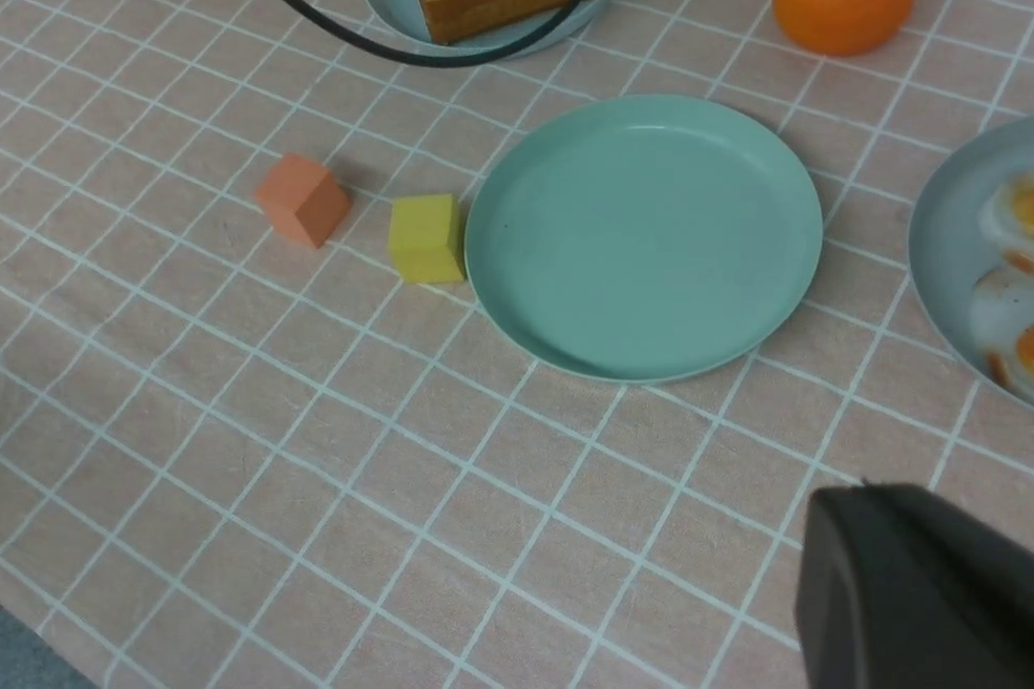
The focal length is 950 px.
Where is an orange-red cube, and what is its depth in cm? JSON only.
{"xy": [300, 193], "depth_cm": 54.0}
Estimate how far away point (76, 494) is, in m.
0.51
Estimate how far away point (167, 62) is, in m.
0.68
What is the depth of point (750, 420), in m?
0.46
